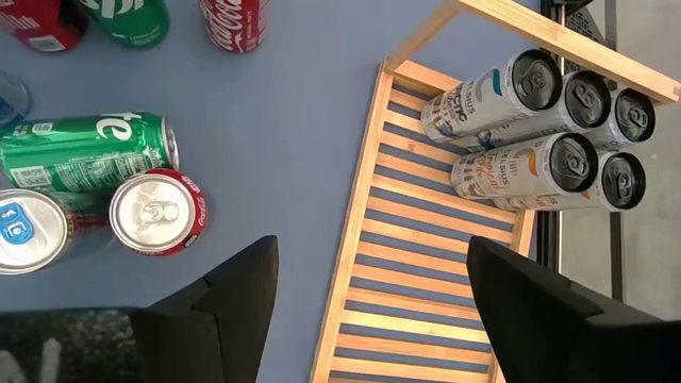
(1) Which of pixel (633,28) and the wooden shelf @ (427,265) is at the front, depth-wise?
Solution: the wooden shelf @ (427,265)
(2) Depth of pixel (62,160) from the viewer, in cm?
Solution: 26.4 centimetres
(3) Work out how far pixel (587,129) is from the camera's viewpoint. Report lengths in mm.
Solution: 309 millimetres
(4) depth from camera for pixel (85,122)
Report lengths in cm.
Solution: 27.7 centimetres
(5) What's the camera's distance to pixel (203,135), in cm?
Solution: 36.1 centimetres
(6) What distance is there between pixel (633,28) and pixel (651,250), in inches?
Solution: 43.9 inches
